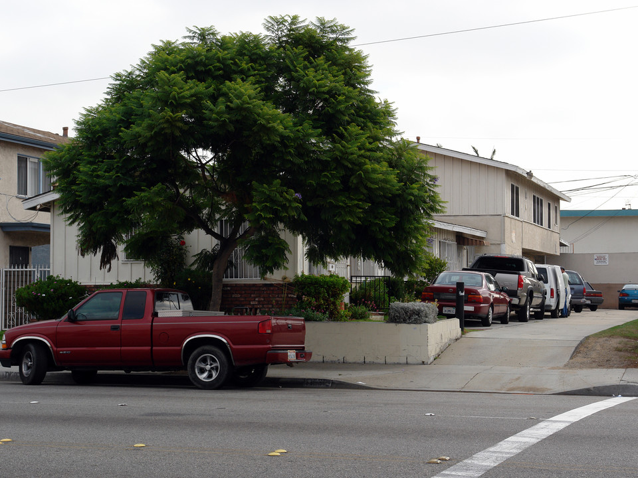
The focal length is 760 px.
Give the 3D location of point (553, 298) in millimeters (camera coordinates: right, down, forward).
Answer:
(8068, 2048, 26195)

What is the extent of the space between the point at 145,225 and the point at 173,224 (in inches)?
19.5

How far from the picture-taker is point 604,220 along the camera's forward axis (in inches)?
1879

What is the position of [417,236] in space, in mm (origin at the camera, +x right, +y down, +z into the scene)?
(1871, -44, 14449)

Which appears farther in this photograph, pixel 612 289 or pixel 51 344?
pixel 612 289

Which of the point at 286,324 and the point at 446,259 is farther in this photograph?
the point at 446,259

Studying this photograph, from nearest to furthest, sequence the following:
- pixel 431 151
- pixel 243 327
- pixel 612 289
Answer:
pixel 243 327 < pixel 431 151 < pixel 612 289

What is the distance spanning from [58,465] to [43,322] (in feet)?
24.1

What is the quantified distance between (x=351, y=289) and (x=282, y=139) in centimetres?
757

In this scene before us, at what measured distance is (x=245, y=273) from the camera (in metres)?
17.7

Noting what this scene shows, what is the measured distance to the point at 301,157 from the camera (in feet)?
43.6

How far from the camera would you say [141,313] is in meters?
13.0

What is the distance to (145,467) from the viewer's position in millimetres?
6661

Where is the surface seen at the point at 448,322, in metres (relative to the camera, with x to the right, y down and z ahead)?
(2.95, 1.89, 17.28)

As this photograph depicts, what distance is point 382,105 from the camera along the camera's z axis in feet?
47.8

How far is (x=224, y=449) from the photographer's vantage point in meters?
7.40

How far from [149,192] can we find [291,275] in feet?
17.5

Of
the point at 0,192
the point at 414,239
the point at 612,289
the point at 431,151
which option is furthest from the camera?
the point at 612,289

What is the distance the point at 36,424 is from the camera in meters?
8.97

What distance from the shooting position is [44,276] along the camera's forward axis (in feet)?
68.7

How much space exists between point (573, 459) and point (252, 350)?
6.31 meters

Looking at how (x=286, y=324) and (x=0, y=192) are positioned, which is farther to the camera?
(x=0, y=192)

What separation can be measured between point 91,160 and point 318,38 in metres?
4.71
